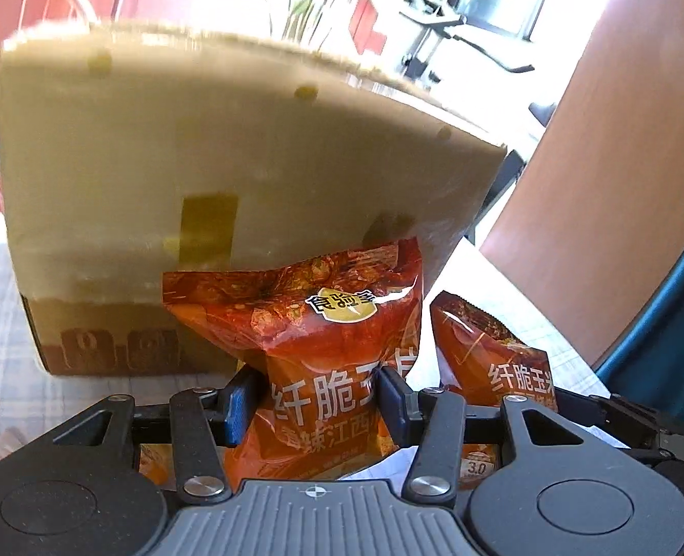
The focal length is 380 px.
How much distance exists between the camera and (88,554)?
0.036m

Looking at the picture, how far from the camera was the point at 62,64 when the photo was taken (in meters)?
0.104

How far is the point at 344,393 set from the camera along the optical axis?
0.134 m

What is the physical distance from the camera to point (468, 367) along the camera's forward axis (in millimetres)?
210

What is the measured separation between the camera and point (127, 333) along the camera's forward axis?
0.684ft

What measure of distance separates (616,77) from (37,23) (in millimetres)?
792

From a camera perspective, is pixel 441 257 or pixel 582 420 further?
pixel 441 257

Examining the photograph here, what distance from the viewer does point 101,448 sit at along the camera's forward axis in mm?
63

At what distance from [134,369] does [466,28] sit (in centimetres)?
167.4

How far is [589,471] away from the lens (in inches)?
2.29

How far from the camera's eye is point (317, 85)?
15.6cm

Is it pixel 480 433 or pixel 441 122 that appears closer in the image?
pixel 480 433

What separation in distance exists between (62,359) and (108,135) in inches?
6.24

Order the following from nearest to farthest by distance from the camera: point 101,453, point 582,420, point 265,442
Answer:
point 101,453
point 265,442
point 582,420

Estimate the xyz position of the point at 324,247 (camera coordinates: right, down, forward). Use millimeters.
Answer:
(-10, -17, 224)

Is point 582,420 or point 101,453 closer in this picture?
point 101,453

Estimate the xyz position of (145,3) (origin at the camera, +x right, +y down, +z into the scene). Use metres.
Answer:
(-0.238, -0.348, 0.344)

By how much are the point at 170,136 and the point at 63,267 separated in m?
0.091

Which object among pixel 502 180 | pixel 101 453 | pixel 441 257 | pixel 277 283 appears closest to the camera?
pixel 101 453

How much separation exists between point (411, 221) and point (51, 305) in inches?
8.86

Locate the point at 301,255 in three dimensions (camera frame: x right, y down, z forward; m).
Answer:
(-0.023, -0.013, 0.221)

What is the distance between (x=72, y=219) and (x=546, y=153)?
0.655 metres

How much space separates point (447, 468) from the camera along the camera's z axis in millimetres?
67
